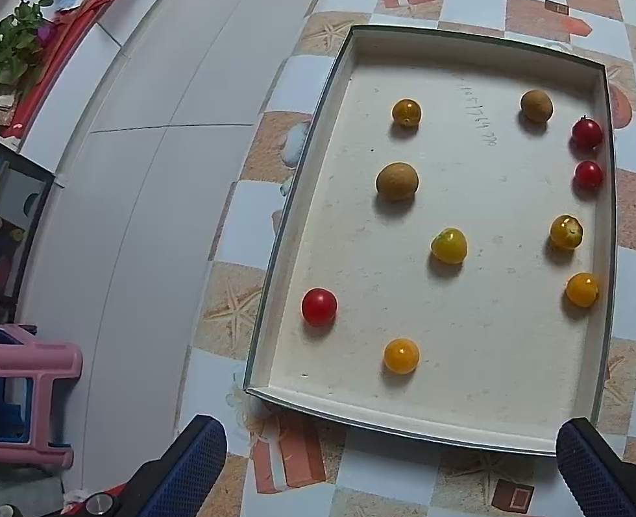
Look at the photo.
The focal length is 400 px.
Which of the spot at (535,17) and the spot at (154,38) is at the greater distance from the camera?
=> spot at (154,38)
Looking at this photo, is the spot at (393,218) farther from the camera than the spot at (214,144)? (Y/N)
=> N.
What is the depth value of the spot at (430,200)? Report lengths in m. Number only.
=> 0.263
Tell me how far it is between the spot at (393,218) and the spot at (214,144). Report lengths in m. Number only.
=> 0.927
